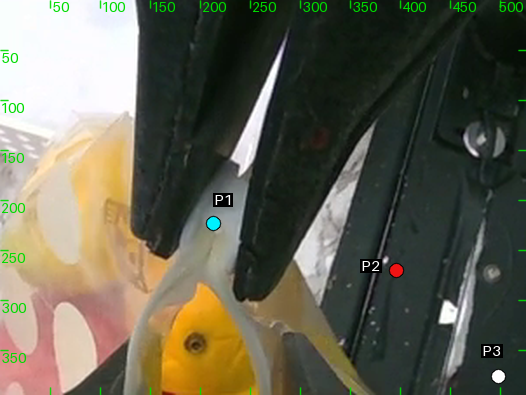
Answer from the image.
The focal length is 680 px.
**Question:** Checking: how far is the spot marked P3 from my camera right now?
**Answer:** 450 mm

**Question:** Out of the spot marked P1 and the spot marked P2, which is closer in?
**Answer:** The spot marked P1

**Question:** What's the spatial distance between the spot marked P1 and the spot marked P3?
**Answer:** 406 mm

